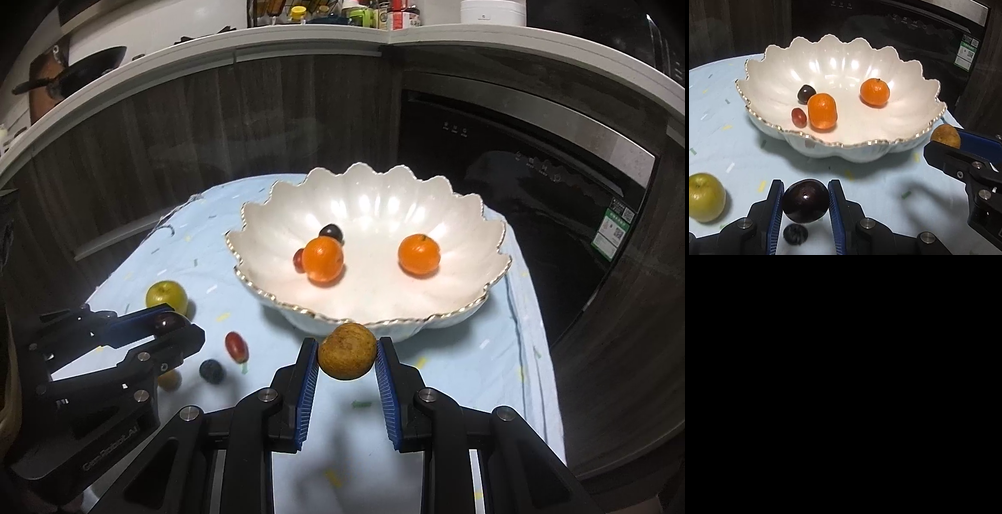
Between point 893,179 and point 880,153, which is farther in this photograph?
point 893,179

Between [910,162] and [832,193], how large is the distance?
6.71 inches

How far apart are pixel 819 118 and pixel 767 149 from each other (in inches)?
2.92

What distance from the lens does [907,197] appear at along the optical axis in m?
0.210

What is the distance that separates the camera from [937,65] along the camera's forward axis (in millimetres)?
471

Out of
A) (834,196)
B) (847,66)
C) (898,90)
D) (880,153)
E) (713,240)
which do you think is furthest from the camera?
(847,66)

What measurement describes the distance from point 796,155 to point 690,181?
4.91 inches

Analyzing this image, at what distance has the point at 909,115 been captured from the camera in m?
0.289

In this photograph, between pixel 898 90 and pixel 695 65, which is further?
pixel 695 65

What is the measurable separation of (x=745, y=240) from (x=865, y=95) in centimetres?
26.8

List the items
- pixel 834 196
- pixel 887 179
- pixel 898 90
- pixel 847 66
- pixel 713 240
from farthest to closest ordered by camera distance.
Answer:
pixel 847 66
pixel 898 90
pixel 887 179
pixel 834 196
pixel 713 240

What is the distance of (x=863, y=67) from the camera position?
0.364m

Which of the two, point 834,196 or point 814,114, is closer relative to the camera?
point 834,196

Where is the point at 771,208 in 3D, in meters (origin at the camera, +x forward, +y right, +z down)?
(0.080, -0.032, 0.037)

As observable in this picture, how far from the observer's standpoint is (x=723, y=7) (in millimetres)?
415

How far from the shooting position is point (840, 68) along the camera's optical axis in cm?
36.5

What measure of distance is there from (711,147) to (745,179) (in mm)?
73

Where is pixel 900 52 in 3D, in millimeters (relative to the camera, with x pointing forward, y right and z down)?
(510, 158, -202)

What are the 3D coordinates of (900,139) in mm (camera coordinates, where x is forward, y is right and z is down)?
(188, 53, 11)

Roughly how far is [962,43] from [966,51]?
22 mm

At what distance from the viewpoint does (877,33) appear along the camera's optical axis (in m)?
0.511

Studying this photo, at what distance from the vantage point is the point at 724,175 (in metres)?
0.190

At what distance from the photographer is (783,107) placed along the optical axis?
28.1 centimetres
